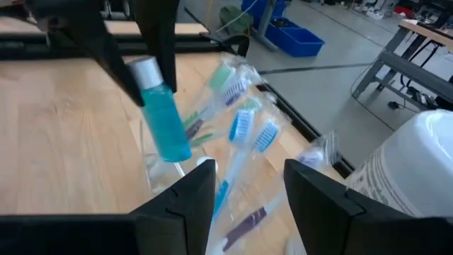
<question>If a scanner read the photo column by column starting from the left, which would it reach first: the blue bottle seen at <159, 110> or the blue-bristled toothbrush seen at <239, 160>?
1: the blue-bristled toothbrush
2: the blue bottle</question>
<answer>2</answer>
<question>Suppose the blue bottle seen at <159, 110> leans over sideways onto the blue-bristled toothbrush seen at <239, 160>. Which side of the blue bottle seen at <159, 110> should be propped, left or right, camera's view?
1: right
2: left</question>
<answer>1</answer>
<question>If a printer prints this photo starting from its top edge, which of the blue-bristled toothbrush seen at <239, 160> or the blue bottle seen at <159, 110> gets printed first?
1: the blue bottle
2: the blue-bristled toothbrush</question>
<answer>1</answer>
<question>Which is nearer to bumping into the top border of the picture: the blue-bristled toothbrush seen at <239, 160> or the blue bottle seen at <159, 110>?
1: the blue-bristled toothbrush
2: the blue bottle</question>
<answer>2</answer>
